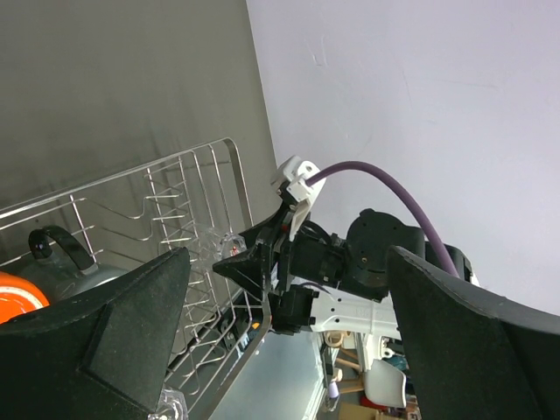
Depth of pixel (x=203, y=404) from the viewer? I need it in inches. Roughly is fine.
21
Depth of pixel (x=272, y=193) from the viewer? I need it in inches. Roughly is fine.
32
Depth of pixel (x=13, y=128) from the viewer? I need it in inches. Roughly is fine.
12
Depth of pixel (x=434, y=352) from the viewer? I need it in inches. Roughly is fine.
4
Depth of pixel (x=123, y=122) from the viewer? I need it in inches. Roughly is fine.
17
